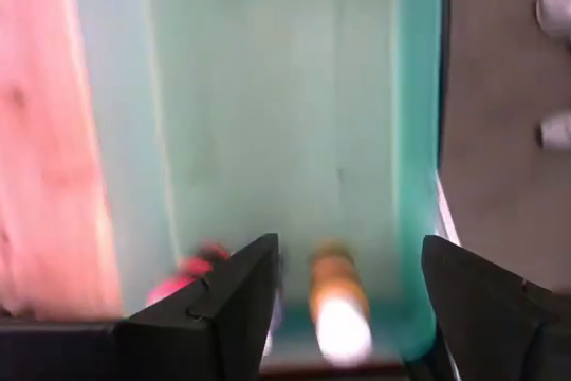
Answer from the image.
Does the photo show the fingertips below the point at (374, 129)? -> Yep.
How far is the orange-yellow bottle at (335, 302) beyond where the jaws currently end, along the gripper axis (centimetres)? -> 6.1 cm or so.
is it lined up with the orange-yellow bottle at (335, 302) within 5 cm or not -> Nope
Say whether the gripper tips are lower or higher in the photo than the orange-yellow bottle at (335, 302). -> In the photo, the gripper tips appear higher than the orange-yellow bottle at (335, 302).
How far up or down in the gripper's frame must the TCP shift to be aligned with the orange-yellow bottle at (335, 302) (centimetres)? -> The gripper should go 6.6 cm down.
